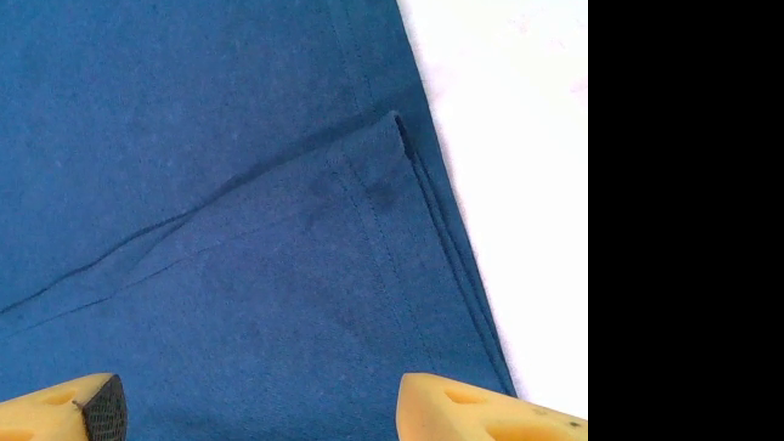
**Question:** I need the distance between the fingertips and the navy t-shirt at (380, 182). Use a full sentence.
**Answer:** The separation between the fingertips and the navy t-shirt at (380, 182) measures 0.113 meters.

